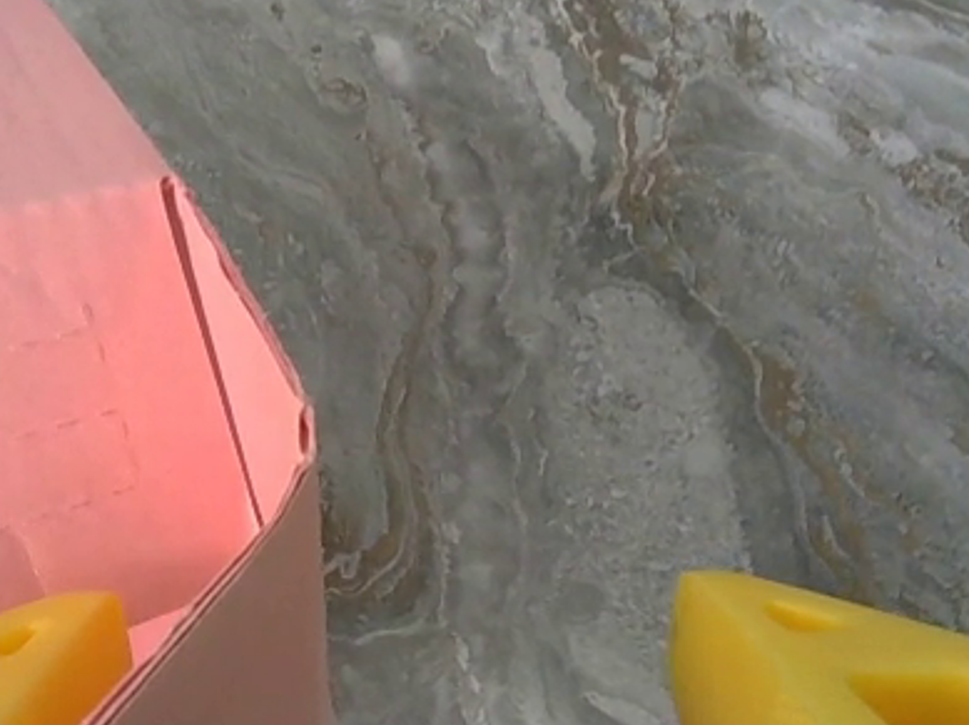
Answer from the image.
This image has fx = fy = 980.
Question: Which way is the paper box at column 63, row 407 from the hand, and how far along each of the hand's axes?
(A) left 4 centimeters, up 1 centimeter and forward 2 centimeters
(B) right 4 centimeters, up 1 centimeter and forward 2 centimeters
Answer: A

